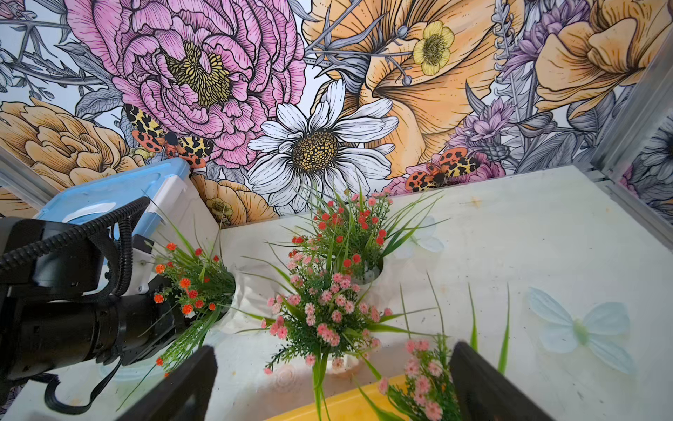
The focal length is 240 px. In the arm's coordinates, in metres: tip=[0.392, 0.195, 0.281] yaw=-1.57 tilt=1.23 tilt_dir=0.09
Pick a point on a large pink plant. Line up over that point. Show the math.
Large pink plant: pixel (204, 63)
Spot straight below the gripper: below the image
Error right in the image ≈ -0.202 m
Error up in the image ≈ 0.395 m
Image right, in the arm's axes = (cos(yaw), sin(yaw)) = (cos(-1.57), sin(-1.57)) = (0.001, -1.000)
Image up, in the arm's axes = (-sin(yaw), cos(yaw)) = (1.000, 0.001)
Move = error right × image right + error up × image up = -0.202 × (0.001, -1.000) + 0.395 × (1.000, 0.001) = (0.395, 0.202) m
Goal = tip + move = (0.392, 0.195) + (0.395, 0.202) = (0.787, 0.397) m
Length of the move = √(0.395² + 0.202²) = 0.444 m
Already lined up (within 0.02 m)? 0.444 ≥ 0.02, so no
